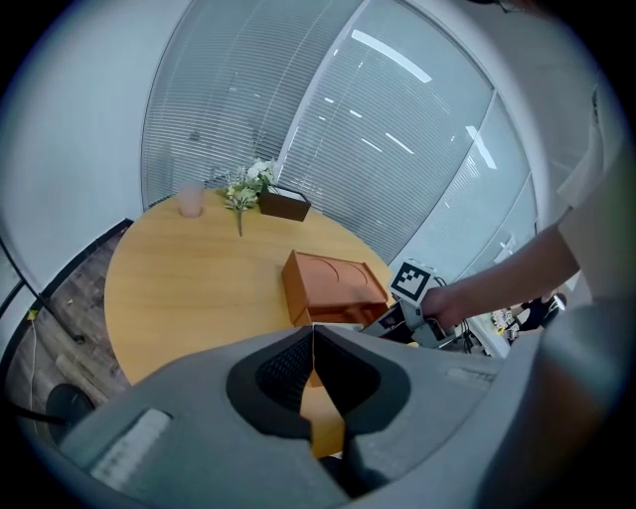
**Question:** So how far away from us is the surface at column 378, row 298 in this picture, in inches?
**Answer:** about 14.2 in

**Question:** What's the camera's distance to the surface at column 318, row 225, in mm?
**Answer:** about 764 mm

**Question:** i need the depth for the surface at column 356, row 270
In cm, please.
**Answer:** about 42.0 cm

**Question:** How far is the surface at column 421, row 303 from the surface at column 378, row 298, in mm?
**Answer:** about 137 mm

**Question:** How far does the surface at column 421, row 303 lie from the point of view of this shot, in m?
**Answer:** about 0.231 m

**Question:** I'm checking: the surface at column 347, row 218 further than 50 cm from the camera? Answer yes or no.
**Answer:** yes

